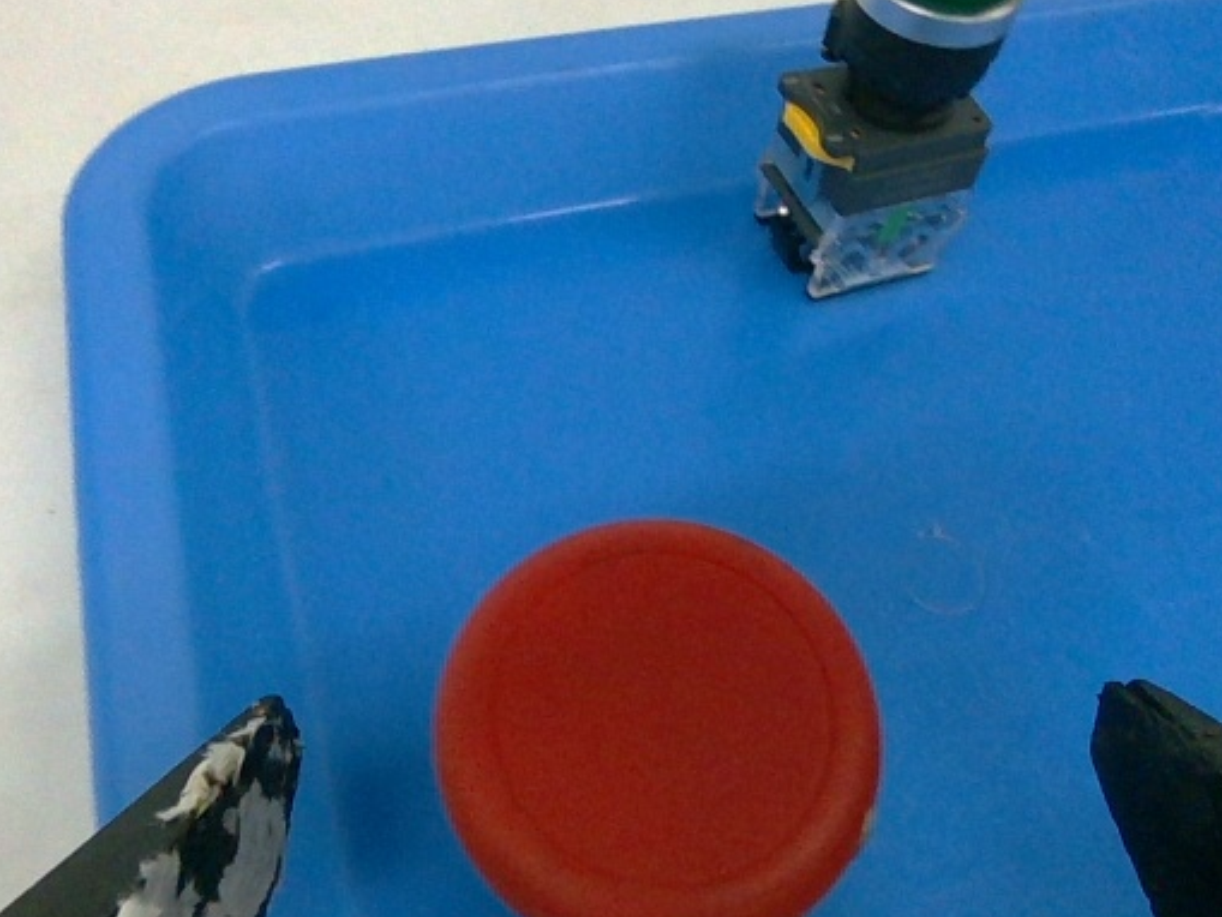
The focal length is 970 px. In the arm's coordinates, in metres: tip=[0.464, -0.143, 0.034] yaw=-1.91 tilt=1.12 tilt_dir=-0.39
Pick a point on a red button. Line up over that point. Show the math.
Red button: at (661, 740)
Spot straight below the gripper: (704, 728)
Gap right in the picture ≈ -0.007 m
Gap up in the picture ≈ -0.009 m
Picture right, in the arm's axes = (cos(yaw), sin(yaw)) = (cos(-1.91), sin(-1.91)) = (-0.333, -0.943)
Picture up, in the arm's axes = (-sin(yaw), cos(yaw)) = (0.943, -0.333)
Move = gap right * picture right + gap up * picture up = -0.007 * (-0.333, -0.943) + (-0.009) * (0.943, -0.333) = (-0.006, 0.010) m
New position = tip + move = (0.464, -0.143) + (-0.006, 0.010) = (0.458, -0.133) m
Distance to move = sqrt((-0.006)^2 + 0.010^2) = 0.012 m
Lined up before moving (within 0.02 m)? 0.012 < 0.02, so yes
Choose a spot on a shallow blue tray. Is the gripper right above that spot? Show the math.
Shallow blue tray: at (109, 390)
Spot straight below the gripper: (704, 728)
Gap right in the picture ≈ -0.084 m
Gap up in the picture ≈ 0.061 m
Picture right, in the arm's axes = (cos(yaw), sin(yaw)) = (cos(-1.91), sin(-1.91)) = (-0.333, -0.943)
Picture up, in the arm's axes = (-sin(yaw), cos(yaw)) = (0.943, -0.333)
Move = gap right * picture right + gap up * picture up = -0.084 * (-0.333, -0.943) + 0.061 * (0.943, -0.333) = (0.085, 0.059) m
New position = tip + move = (0.464, -0.143) + (0.085, 0.059) = (0.549, -0.084) m
Distance to move = sqrt(0.085^2 + 0.059^2) = 0.103 m
Lined up (within 0.02 m)? 0.103 >= 0.02, so no
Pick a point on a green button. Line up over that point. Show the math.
Green button: at (911, 111)
Spot straight below the gripper: (704, 728)
Gap right in the picture ≈ 0.048 m
Gap up in the picture ≈ 0.122 m
Picture right, in the arm's axes = (cos(yaw), sin(yaw)) = (cos(-1.91), sin(-1.91)) = (-0.333, -0.943)
Picture up, in the arm's axes = (-sin(yaw), cos(yaw)) = (0.943, -0.333)
Move = gap right * picture right + gap up * picture up = 0.048 * (-0.333, -0.943) + 0.122 * (0.943, -0.333) = (0.099, -0.086) m
New position = tip + move = (0.464, -0.143) + (0.099, -0.086) = (0.563, -0.229) m
Distance to move = sqrt(0.099^2 + (-0.086)^2) = 0.131 m
Lined up before moving (within 0.02 m)? 0.131 >= 0.02, so no
